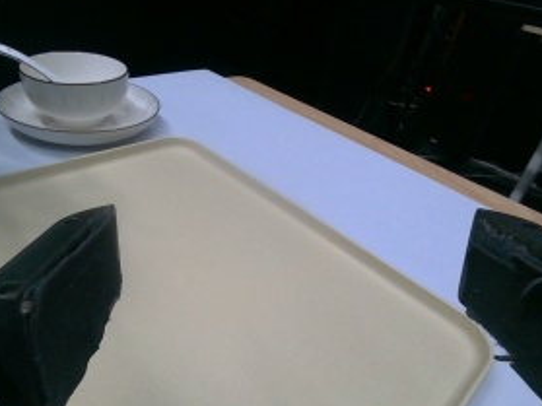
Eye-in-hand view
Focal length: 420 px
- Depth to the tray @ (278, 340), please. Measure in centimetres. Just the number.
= 28.4
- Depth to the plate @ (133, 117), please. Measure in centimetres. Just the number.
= 51.5
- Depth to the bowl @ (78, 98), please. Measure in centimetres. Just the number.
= 44.1
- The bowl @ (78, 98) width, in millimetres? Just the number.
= 105
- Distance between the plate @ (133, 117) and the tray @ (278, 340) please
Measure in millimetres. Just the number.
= 346
